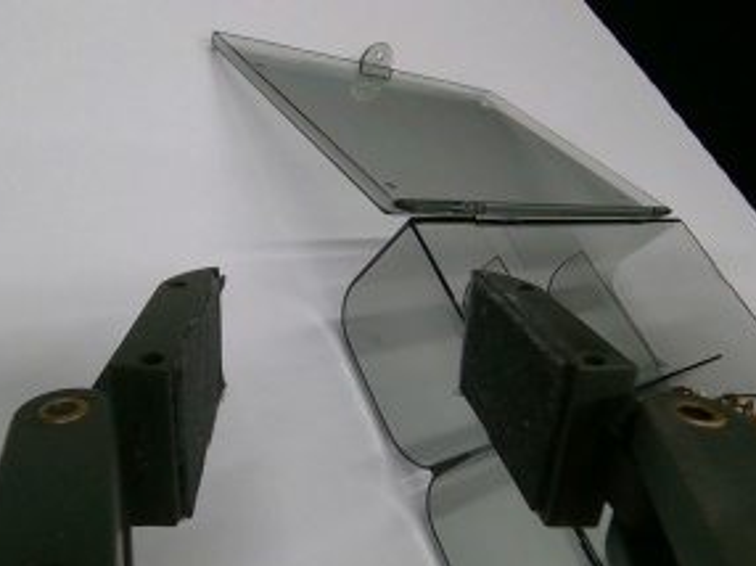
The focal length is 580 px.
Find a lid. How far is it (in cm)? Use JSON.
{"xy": [440, 152], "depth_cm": 21.8}
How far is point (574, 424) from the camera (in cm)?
6.6
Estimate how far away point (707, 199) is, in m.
0.45
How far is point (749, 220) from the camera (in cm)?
48.1
